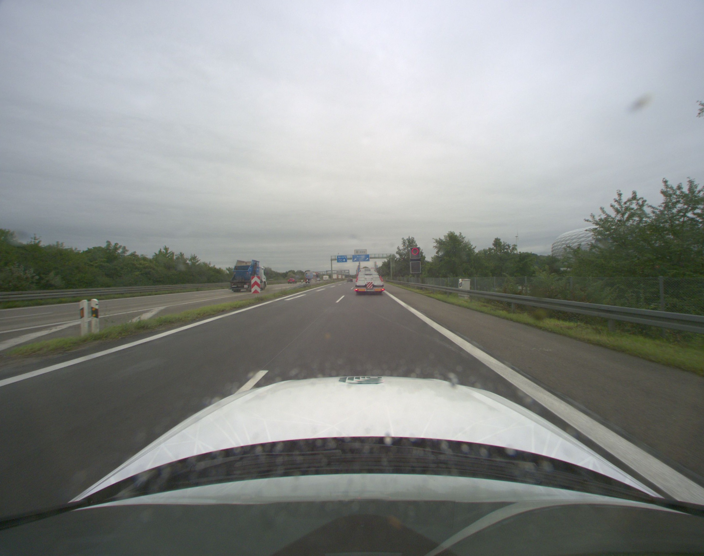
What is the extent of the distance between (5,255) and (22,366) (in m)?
23.1

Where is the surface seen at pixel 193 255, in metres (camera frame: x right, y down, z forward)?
(-28.05, -3.57, 45.32)

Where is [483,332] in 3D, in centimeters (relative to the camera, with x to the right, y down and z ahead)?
(347, 151, 724)

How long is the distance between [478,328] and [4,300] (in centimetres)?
2494

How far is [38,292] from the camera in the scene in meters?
16.9

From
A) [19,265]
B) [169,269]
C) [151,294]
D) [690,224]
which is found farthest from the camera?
[169,269]

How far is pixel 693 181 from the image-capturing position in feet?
39.4

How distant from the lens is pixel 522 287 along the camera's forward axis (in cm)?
1289

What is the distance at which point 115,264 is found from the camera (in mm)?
29199

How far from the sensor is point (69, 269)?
24.4 meters

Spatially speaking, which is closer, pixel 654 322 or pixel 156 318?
pixel 654 322

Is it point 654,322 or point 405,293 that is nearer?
point 654,322

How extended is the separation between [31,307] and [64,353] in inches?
673

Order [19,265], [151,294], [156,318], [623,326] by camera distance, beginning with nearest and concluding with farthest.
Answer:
[623,326] → [156,318] → [19,265] → [151,294]

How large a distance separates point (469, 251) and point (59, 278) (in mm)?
49440

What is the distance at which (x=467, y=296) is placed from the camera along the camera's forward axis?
1702 centimetres

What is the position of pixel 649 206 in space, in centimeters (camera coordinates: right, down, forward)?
(1330, -314, 1197)

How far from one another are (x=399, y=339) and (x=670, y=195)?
49.8 ft

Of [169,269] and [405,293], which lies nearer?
[405,293]

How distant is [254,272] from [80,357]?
27967 millimetres

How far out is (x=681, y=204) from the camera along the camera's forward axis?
11.3 m

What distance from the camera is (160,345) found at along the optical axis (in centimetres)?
626

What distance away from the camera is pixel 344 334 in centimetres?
719
